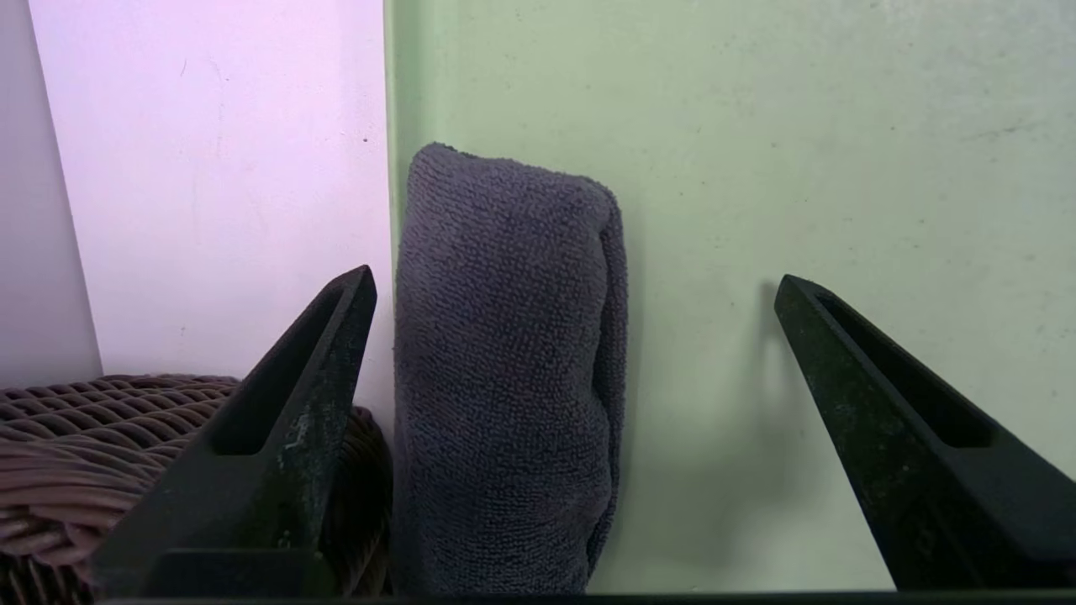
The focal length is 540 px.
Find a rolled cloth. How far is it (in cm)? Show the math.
Position in the image: (508, 370)
Endpoints: (395, 368), (625, 373)
Size in the image = √((625 - 395)² + (373 - 368)²) = 230 px
True size ≈ 5.2 cm
Depth = focal length × true size / size in the image = 540 × 5.2 / 230 = 12.2 cm
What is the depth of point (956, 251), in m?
0.12
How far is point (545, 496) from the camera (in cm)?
11.9
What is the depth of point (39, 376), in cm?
21.5
